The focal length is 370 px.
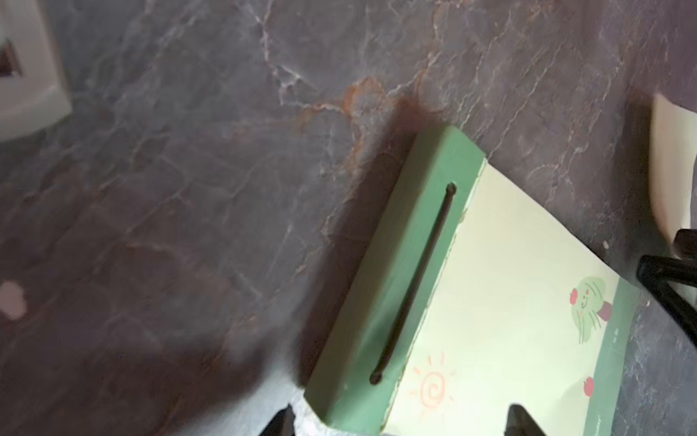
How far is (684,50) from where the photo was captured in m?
0.21

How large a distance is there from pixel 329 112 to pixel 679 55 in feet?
0.81

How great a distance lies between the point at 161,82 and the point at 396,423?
111 millimetres

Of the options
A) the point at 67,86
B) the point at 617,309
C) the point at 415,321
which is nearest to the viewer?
the point at 67,86

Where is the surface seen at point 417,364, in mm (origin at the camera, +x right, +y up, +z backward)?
(23, -44, -116)

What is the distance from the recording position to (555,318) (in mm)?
143

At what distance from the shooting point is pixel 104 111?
0.311 feet

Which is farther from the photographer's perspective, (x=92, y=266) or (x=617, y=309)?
(x=617, y=309)

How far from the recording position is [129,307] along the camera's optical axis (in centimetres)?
9.9

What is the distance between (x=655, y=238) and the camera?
20.6 cm

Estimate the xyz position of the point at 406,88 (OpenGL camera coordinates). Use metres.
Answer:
(0.021, 0.043, -0.127)

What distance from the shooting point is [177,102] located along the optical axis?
100 mm

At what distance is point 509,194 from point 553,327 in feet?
0.19

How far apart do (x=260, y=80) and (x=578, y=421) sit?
18.3 cm

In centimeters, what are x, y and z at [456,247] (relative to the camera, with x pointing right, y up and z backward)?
(3.7, -0.9, -11.8)

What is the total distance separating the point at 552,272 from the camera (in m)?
0.14

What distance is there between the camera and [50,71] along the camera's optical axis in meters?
0.08

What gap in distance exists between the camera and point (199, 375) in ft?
0.35

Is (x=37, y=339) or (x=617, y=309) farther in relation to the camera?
(x=617, y=309)

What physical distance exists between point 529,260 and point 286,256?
0.09 m

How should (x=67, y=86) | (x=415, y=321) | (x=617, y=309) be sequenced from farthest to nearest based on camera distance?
(x=617, y=309) > (x=415, y=321) > (x=67, y=86)

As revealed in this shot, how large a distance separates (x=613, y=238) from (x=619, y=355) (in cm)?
5.9
